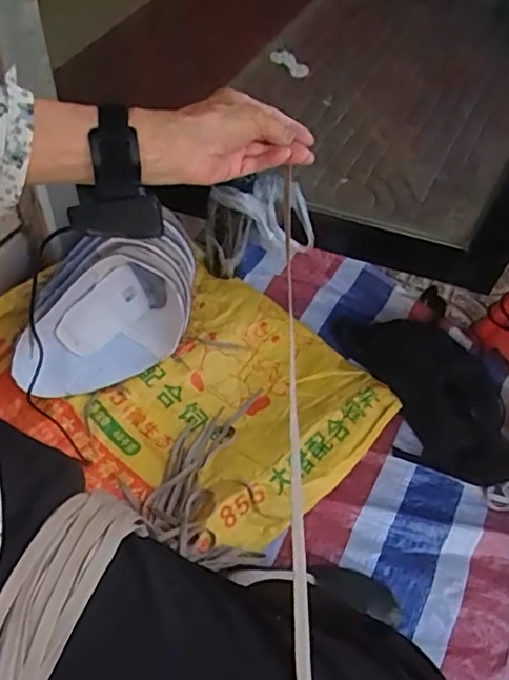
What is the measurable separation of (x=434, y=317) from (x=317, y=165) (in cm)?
47.4

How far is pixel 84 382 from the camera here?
874 mm

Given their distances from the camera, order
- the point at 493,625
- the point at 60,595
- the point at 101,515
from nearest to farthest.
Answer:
the point at 60,595
the point at 101,515
the point at 493,625

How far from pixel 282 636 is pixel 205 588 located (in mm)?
54

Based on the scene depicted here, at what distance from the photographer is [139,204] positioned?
0.462 metres

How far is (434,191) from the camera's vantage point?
1.329 meters

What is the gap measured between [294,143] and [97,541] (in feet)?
1.227

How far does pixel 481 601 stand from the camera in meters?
0.795

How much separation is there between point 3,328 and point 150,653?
2.243 feet

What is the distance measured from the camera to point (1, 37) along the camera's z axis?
68.5 cm

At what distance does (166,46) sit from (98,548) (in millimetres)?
1655

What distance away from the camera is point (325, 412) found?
901mm

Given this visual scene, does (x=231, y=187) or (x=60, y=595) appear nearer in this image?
(x=60, y=595)

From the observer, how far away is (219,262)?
3.363 feet

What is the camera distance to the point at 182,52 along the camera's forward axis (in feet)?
5.554

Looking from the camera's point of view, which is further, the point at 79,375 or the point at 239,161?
the point at 79,375

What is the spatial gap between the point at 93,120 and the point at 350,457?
589 millimetres

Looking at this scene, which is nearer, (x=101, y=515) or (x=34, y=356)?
(x=101, y=515)

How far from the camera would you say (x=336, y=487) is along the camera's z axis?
84.1 centimetres

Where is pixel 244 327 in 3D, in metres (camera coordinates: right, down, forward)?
(-0.016, -0.020, 0.994)

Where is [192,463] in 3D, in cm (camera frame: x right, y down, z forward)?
(-8.4, 17.0, 83.1)

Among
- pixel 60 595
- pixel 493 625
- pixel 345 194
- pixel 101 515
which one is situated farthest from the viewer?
pixel 345 194

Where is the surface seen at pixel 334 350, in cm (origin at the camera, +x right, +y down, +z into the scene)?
(13.5, 1.7, 101.0)
